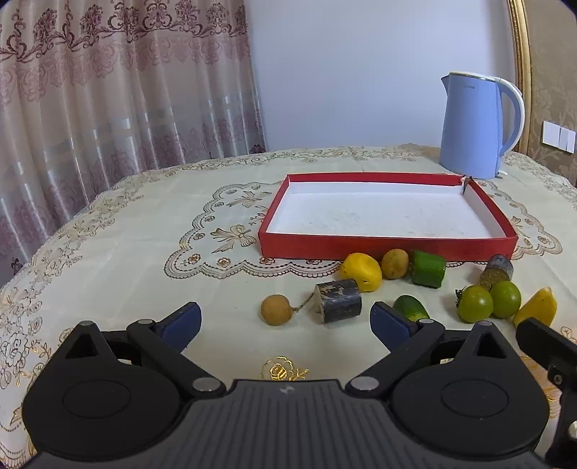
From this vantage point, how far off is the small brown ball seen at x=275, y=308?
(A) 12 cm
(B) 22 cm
B
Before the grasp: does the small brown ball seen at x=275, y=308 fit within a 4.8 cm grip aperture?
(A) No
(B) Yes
B
